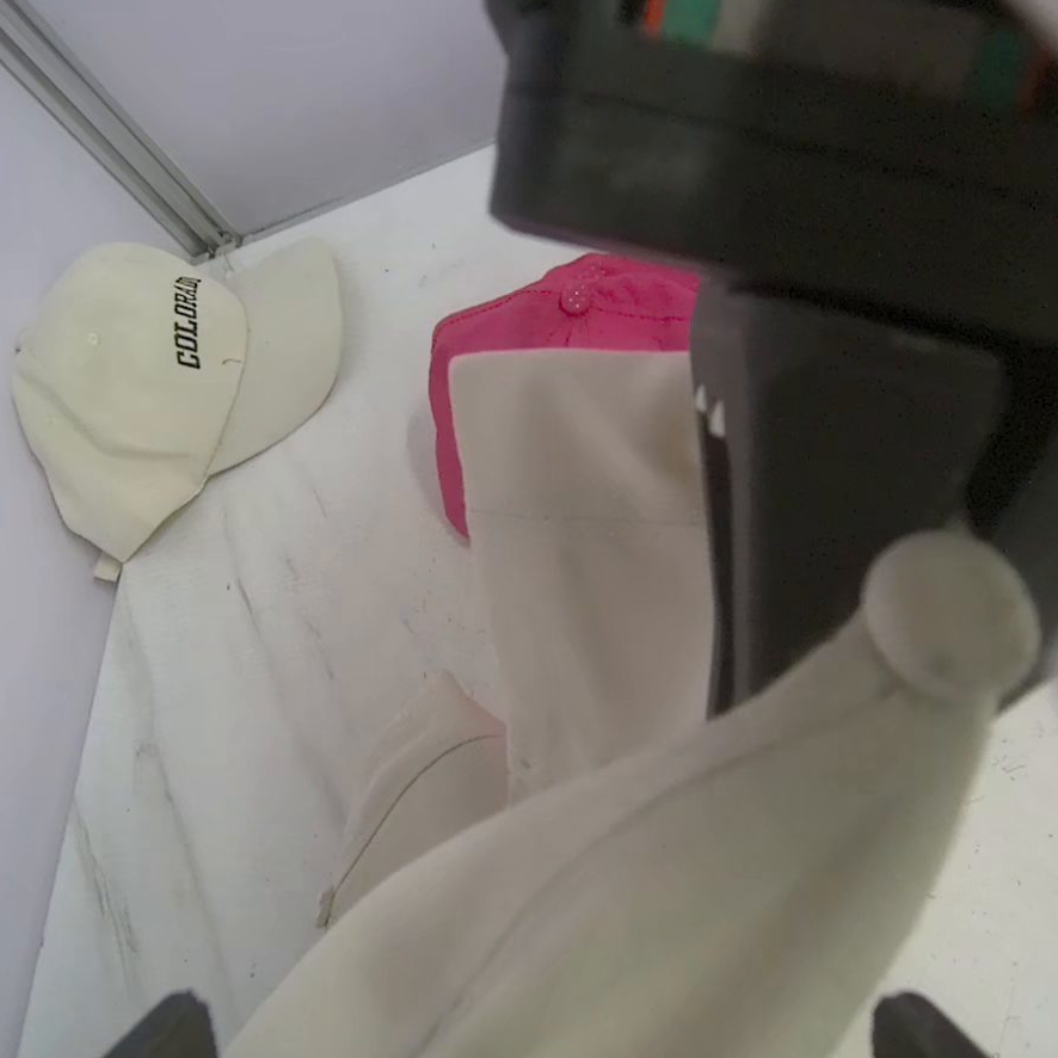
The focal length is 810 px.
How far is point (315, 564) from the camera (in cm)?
49.9
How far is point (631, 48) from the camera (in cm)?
6.2
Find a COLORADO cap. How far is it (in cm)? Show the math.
Location: (143, 389)
Edge pixels: (39, 464), (317, 237)
Size in pixels = sqrt((317 - 39)**2 + (464 - 237)**2) = 359 px
Real size ~ 25.1 cm
Distance from the camera = focal length * real size / size in pixels = 810 * 25.1 / 359 = 56.6 cm
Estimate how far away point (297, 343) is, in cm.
58.3
